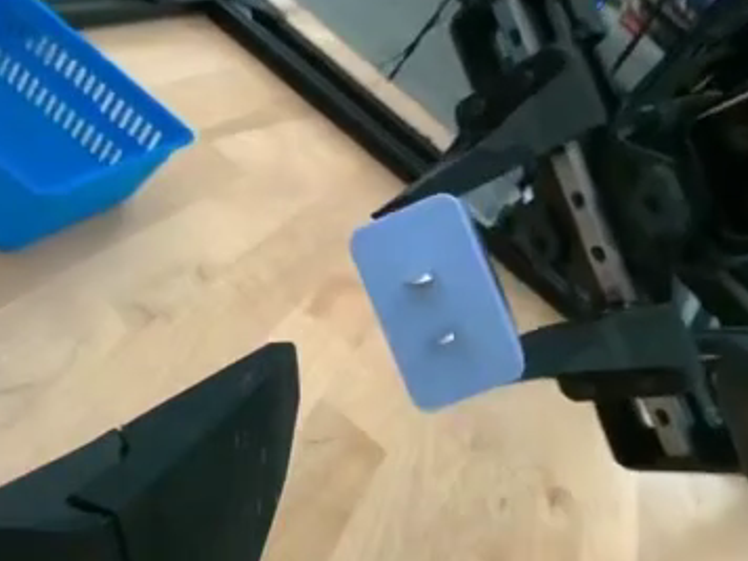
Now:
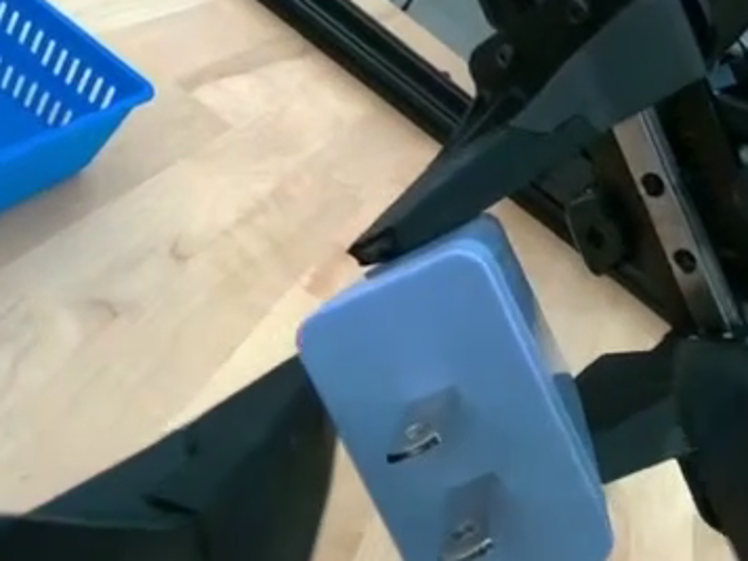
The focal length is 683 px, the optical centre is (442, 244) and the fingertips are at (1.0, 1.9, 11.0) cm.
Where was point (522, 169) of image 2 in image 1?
[482, 172]
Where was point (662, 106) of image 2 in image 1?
[586, 147]
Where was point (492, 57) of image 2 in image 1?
[471, 108]
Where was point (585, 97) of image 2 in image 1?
[528, 132]
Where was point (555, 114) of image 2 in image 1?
[508, 141]
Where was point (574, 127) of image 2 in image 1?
[520, 150]
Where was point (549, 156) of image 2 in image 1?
[504, 176]
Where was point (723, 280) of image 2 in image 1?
[625, 269]
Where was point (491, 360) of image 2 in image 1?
[457, 259]
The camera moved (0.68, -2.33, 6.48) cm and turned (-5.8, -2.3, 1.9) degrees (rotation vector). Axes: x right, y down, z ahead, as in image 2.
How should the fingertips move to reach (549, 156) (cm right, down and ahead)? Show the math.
In image 1: (504, 176)
Lens distortion: small
Without the rotation = (504, 176) rotated by (5.8, 2.3, -1.9) degrees = (529, 102)
Shift in y = 102 - 156 = -54 px
Pixels from centre = 102 - 244 = -142 px
Depth = (focal length * move down - pixels from centre * move ahead) / shift = (683 * (-2.33) - (-142) * 6.48) / (-54) = (-1591.39 - (-920.16)) / (-54) = -671.23 / (-54) = 12.4 cm
Right of the camera = (x - centre x) * depth / focal length = (549 - 442) * 12.4 / 683 = 1.9 cm
Down from the camera = (y - centre y) * depth / focal length = (156 - 244) * 12.4 / 683 = -1.6 cm
Offset = (right, down, depth) - fingertips = (1.9, -1.6, 12.4) - (1.0, 1.9, 11.0) = (0.9, -3.5, 1.4) cm
Between the fingers? no
